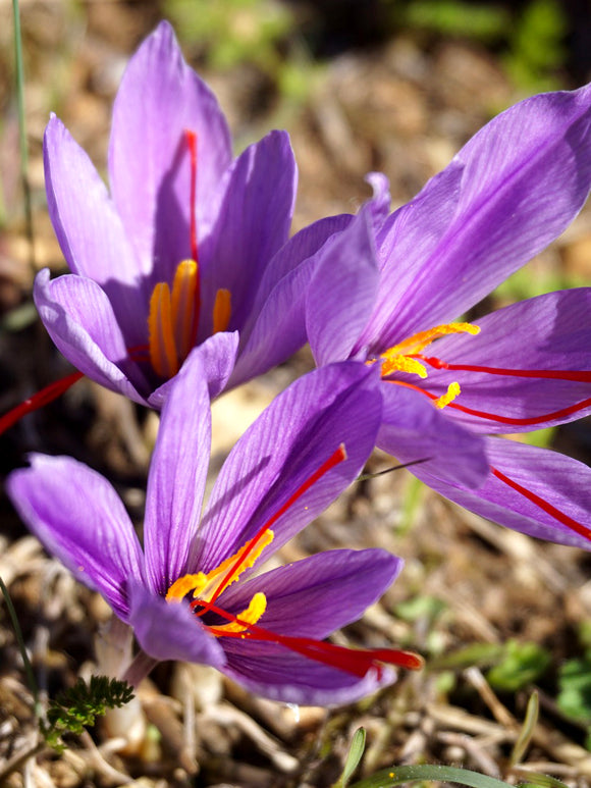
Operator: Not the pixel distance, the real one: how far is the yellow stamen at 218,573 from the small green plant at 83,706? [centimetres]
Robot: The distance is about 2.1 centimetres.
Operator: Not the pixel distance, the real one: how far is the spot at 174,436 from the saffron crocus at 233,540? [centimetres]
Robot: The distance is about 2.0 centimetres.
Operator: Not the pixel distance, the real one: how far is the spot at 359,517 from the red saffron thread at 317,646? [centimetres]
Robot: The distance is about 8.5 centimetres.
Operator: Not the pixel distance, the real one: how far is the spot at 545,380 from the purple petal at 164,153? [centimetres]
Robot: The distance is about 5.9 centimetres.
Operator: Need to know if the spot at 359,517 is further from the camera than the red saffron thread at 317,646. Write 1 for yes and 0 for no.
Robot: 1
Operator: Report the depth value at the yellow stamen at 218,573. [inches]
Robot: I'd estimate 5.8 inches.
